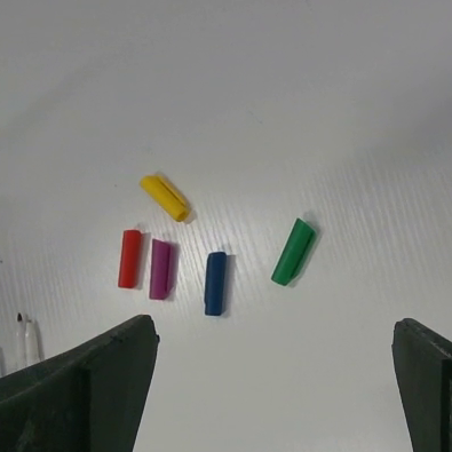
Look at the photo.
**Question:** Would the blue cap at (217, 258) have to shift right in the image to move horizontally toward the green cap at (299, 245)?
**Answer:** Yes

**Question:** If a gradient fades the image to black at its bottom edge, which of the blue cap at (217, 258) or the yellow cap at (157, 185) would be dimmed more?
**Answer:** The blue cap

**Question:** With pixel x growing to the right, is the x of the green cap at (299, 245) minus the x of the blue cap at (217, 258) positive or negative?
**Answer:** Positive

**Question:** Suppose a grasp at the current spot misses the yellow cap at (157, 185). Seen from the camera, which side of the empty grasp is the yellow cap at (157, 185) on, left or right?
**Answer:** Left

